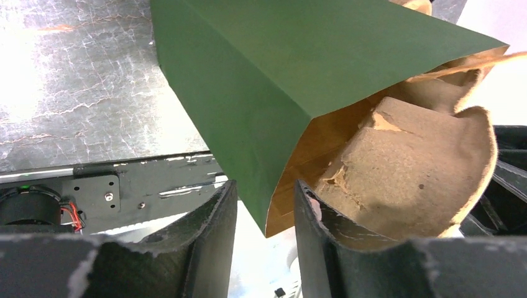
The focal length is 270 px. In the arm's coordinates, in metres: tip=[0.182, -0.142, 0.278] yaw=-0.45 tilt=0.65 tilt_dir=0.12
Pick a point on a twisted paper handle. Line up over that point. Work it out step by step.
Twisted paper handle: at (487, 62)
Where the gripper would land: (150, 72)
Gap right in the picture ≈ 0.155 m
Gap up in the picture ≈ 0.052 m
Picture right, in the arm's axes = (cos(yaw), sin(yaw)) = (cos(-0.45), sin(-0.45)) = (0.900, -0.435)
Picture up, in the arm's axes = (-sin(yaw), cos(yaw)) = (0.435, 0.900)
Move = gap right · picture right + gap up · picture up = 0.155 · (0.900, -0.435) + 0.052 · (0.435, 0.900) = (0.162, -0.021) m
New position = tip + move = (0.182, -0.142) + (0.162, -0.021) = (0.344, -0.163) m
Length of the move = √(0.162² + (-0.021)²) = 0.163 m
Lined up before the move (within 0.02 m)? 0.163 ≥ 0.02, so no
